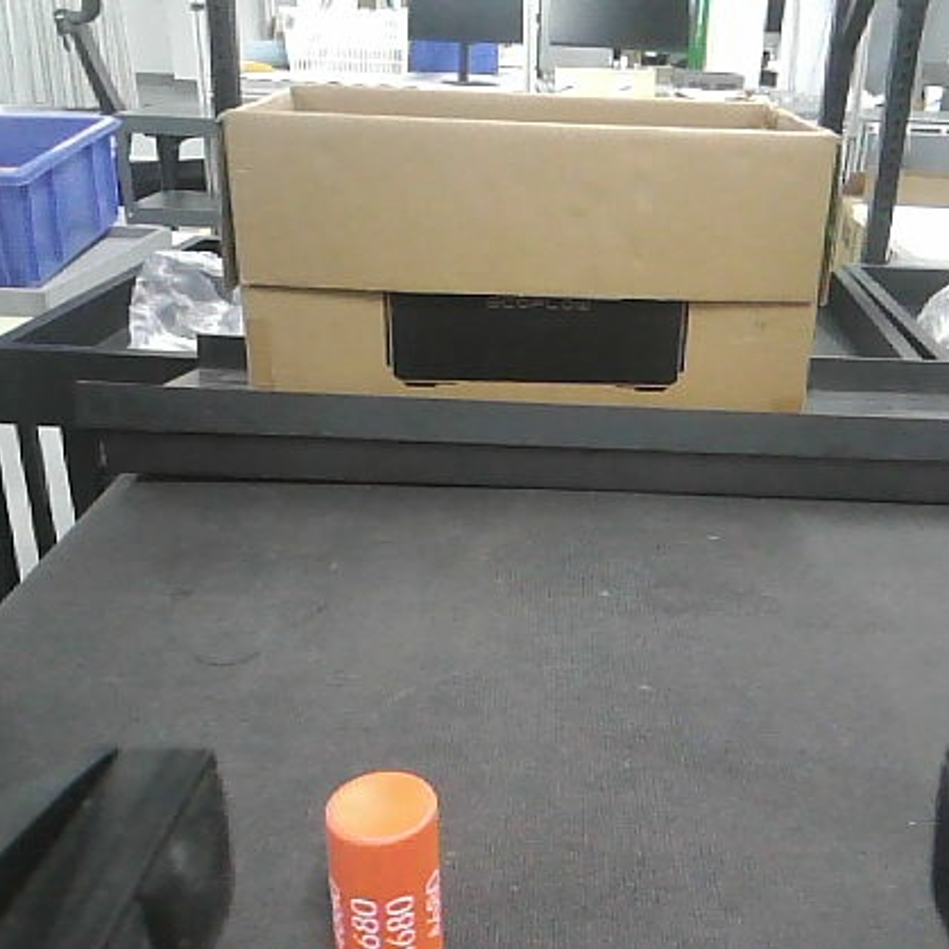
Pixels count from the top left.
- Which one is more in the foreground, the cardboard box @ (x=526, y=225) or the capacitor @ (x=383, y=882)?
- The closer one is the capacitor.
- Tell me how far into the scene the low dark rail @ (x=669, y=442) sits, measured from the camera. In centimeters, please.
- That's 89.2 centimeters.
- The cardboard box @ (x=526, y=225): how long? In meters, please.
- It's 0.452 meters long.
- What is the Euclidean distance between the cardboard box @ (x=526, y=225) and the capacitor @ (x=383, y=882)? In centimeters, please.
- About 54.4 centimeters apart.
